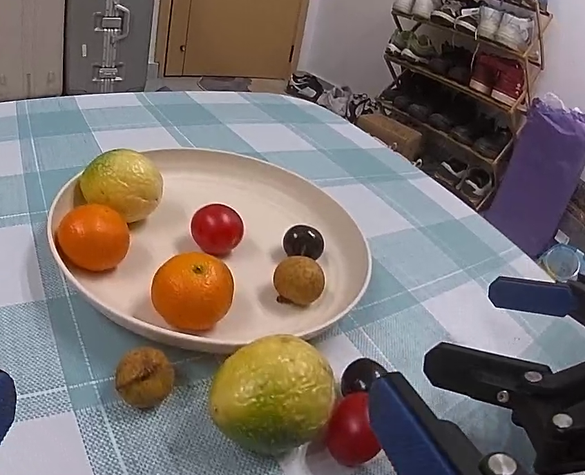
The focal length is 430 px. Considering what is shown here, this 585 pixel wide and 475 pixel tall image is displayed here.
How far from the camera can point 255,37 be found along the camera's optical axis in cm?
240.8

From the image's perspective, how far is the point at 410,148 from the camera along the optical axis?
5.849ft

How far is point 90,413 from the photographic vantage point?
0.17m

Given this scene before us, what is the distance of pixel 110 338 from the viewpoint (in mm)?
207

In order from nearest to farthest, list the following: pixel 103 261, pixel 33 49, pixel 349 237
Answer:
pixel 103 261
pixel 349 237
pixel 33 49

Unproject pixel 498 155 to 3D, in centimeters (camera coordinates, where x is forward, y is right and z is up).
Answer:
(160.1, 87.4, 33.3)

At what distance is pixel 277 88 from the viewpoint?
8.544 feet

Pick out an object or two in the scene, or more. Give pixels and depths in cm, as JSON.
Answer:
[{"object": "brown longan", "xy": [143, 377], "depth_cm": 16.7}, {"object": "red tomato", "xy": [350, 431], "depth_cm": 17.3}, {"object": "large yellow-green fruit", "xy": [273, 393], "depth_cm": 14.7}, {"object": "cream plate", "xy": [342, 231], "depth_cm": 32.1}, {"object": "dark plum", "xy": [362, 374], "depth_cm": 21.1}, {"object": "shoe rack", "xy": [466, 45], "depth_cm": 168.0}]

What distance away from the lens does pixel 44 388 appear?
0.554ft

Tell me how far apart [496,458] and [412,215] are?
0.37 metres

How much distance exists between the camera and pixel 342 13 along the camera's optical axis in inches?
91.65

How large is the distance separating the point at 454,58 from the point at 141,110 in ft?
5.45

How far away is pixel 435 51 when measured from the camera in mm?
1784

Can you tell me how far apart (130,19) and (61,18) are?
290mm

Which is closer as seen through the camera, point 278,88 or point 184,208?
point 184,208

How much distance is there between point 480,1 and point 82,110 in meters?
1.75

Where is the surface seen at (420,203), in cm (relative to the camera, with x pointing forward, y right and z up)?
(45.8, 14.4, 3.8)

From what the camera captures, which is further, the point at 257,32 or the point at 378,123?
the point at 257,32
